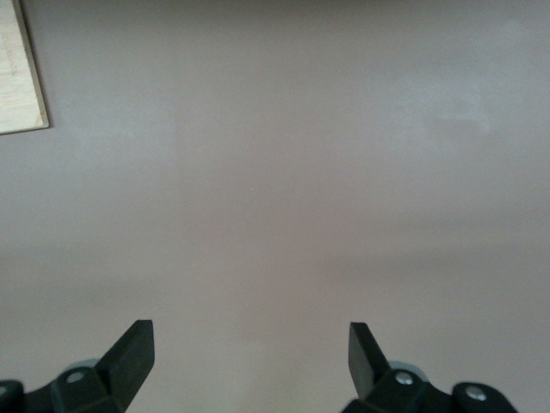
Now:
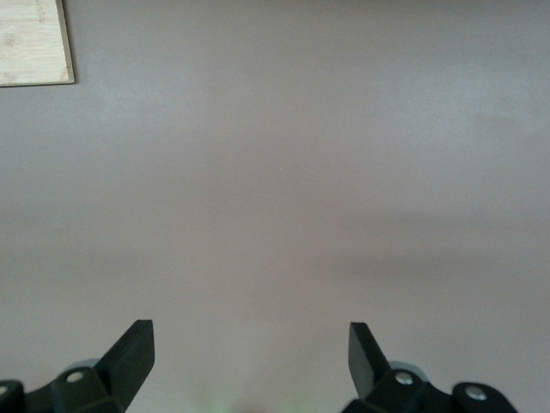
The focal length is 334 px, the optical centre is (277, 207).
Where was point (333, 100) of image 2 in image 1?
[294, 119]
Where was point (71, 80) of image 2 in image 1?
[46, 125]
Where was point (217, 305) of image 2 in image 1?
[204, 326]
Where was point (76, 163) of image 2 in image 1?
[56, 202]
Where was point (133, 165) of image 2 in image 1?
[111, 199]
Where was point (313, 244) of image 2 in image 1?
[290, 259]
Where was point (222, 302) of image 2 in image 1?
[208, 323]
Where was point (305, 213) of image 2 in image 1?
[279, 230]
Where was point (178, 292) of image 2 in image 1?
[164, 317]
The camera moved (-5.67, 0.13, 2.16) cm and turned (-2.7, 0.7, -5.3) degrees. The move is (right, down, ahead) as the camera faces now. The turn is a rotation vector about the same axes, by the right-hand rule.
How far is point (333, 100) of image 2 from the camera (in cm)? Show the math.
Same point in image 1: (294, 119)
Lens distortion: small
With the camera's turn undone = (294, 119) rotated by (2.7, -0.7, 5.3) degrees = (299, 104)
Shift in x = 299 - 333 = -34 px
Pixels from centre = 299 - 277 = 22 px
Depth = (focal length · move right - pixels from centre · move ahead) / shift = (334 · (-5.67) - 22 · 2.16) / (-34) = (-1893.78 - 47.52) / (-34) = -1941.3 / (-34) = 57.1 cm
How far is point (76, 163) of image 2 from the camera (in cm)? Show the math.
Same point in image 1: (56, 202)
Lens distortion: small
With the camera's turn undone = (56, 202) rotated by (2.7, -0.7, 5.3) degrees = (52, 165)
Shift in x = 52 - 76 = -24 px
Pixels from centre = 52 - 277 = -225 px
Depth = (focal length · move right - pixels from centre · move ahead) / shift = (334 · (-5.67) - (-225) · 2.16) / (-24) = (-1893.78 - (-486)) / (-24) = -1407.78 / (-24) = 58.7 cm
